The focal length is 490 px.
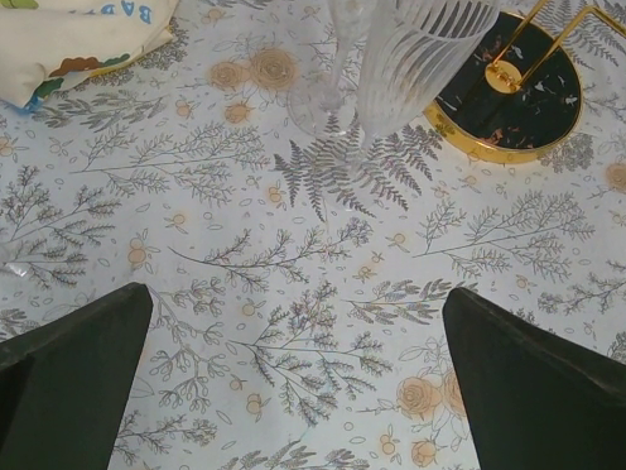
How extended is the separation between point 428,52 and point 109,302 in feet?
0.58

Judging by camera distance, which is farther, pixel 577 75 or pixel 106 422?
pixel 577 75

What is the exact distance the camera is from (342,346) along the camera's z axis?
36.7 centimetres

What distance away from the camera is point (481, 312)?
0.12 metres

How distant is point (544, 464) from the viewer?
0.09 meters

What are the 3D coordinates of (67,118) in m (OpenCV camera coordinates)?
(-0.201, -0.095, 0.395)

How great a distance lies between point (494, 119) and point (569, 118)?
7.4 cm

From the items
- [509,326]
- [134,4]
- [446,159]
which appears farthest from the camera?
[446,159]

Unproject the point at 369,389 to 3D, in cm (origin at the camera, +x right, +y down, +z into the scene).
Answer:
(4.1, 11.3, 36.0)

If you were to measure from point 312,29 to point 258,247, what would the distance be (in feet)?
0.72

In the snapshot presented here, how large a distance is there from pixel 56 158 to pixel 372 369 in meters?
0.30

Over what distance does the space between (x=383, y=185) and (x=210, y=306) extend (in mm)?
173

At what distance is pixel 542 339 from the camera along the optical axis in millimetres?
103

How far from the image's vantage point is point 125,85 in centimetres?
41.2

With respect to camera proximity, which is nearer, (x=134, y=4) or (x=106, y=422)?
(x=106, y=422)

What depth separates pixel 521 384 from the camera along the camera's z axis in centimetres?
9.9

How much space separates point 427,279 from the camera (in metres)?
0.39

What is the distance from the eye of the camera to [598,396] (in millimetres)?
74

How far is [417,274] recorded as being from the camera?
0.39 metres

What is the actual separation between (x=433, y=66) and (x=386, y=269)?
0.19m

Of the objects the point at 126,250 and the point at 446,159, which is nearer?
the point at 126,250

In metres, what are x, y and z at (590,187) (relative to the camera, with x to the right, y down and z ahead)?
(0.250, -0.043, 0.444)

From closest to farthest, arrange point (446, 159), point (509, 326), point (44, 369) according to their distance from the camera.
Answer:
1. point (44, 369)
2. point (509, 326)
3. point (446, 159)
